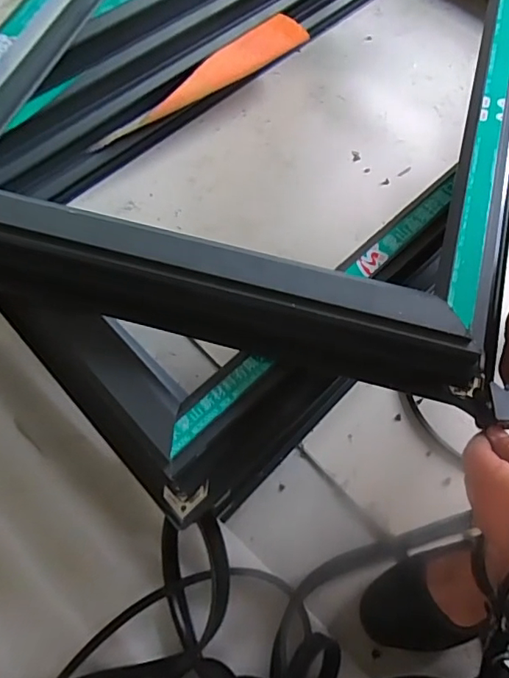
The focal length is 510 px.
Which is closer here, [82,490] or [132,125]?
[82,490]

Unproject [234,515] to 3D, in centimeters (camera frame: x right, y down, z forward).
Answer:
(-1.4, 20.6, 65.3)

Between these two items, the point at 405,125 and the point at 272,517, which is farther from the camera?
the point at 405,125

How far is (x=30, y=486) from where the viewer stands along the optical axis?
27.50 inches

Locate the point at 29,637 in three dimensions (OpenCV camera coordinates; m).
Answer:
(-0.230, 0.316, 0.637)

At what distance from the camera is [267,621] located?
24.16 inches

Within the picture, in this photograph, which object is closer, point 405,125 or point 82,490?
point 82,490

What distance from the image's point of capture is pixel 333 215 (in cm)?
82.5

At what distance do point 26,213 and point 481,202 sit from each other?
1.238 ft

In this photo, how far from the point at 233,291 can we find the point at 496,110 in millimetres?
309

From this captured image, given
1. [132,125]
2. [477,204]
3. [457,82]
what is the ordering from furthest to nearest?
1. [457,82]
2. [132,125]
3. [477,204]

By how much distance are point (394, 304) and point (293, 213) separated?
1.634 feet

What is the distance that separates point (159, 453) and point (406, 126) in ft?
2.46

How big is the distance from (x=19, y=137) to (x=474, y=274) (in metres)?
0.63

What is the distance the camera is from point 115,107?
799 mm

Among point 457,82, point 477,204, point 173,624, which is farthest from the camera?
point 457,82

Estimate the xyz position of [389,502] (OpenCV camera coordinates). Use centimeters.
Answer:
(17.5, 19.7, 63.5)

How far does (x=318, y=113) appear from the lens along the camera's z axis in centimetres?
91.2

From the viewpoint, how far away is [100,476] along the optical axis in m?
0.69

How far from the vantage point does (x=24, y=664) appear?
2.056ft

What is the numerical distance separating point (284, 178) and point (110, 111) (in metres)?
0.28

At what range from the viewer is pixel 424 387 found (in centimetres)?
41.2

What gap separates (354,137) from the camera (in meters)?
0.88
